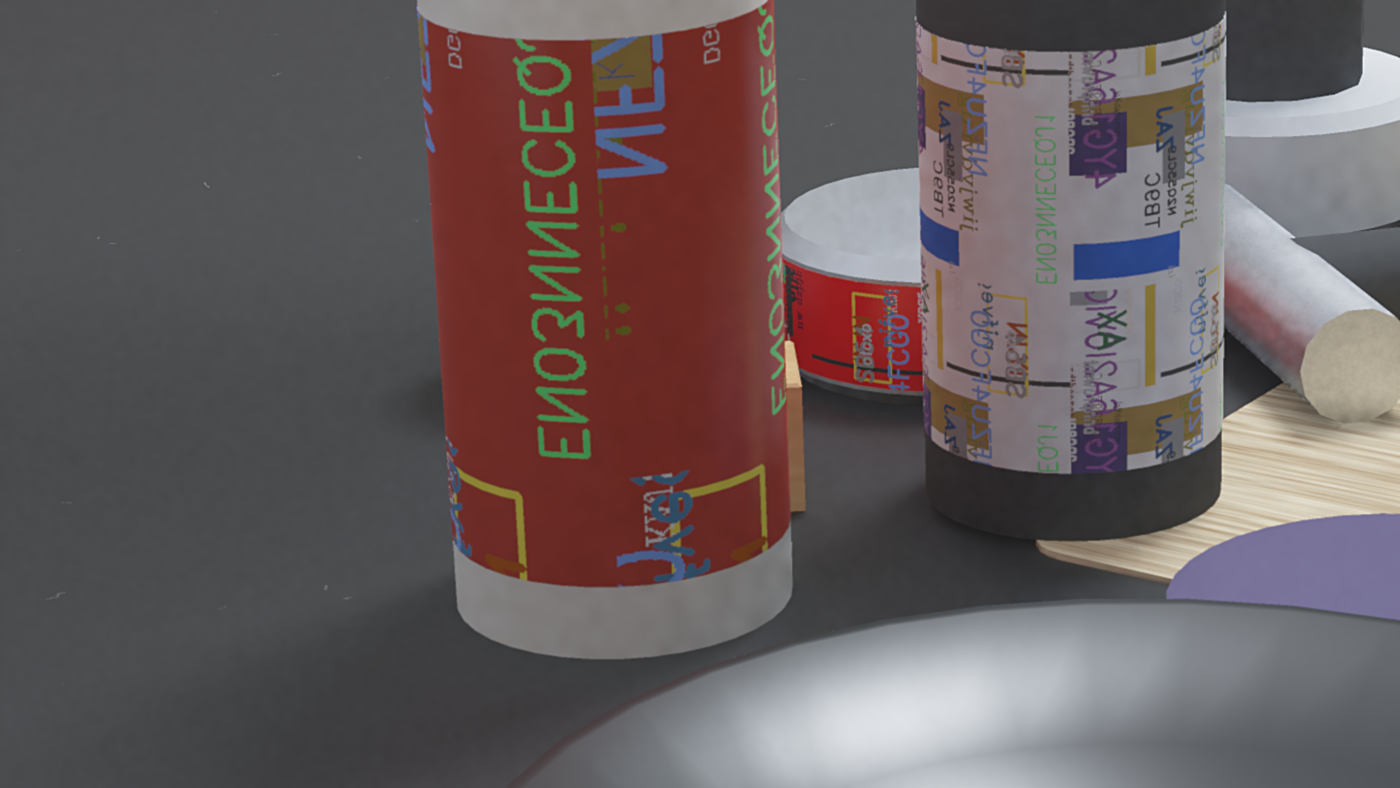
Input: Distance from camera to the spot at pixel x=1234, y=548: does it exceed 21 inches? Reply YES or NO.
Output: YES
Input: Measure how far the spot at pixel x=1234, y=548 and the spot at pixel x=118, y=221 are from each other.
Output: I'd say 15.3 inches.
Input: I'd like the distance from the camera to the spot at pixel x=713, y=413.
Output: Its depth is about 27.6 inches.
Input: distance camera the spot at pixel x=118, y=221
Output: Looks like 39.7 inches.
